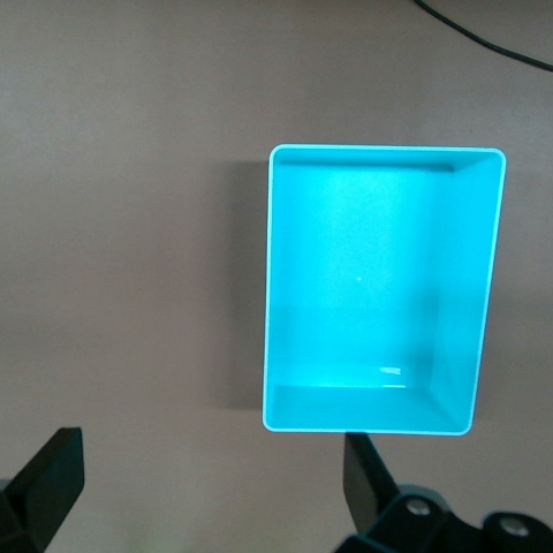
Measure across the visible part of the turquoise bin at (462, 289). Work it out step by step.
True size: about 25.8 cm
Edges: (266, 287), (490, 292)
Apparent size = sqrt((490 - 266)^2 + (292 - 287)^2) = 224 px
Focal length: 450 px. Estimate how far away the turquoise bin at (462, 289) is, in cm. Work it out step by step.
Distance = focal length * true size / apparent size = 450 * 25.8 / 224 = 51.8 cm
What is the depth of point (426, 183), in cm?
55.1
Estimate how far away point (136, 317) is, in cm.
59.7
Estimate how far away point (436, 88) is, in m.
0.529
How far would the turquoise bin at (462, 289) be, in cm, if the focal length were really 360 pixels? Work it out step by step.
Distance = focal length * true size / apparent size = 360 * 25.8 / 224 = 41.5 cm
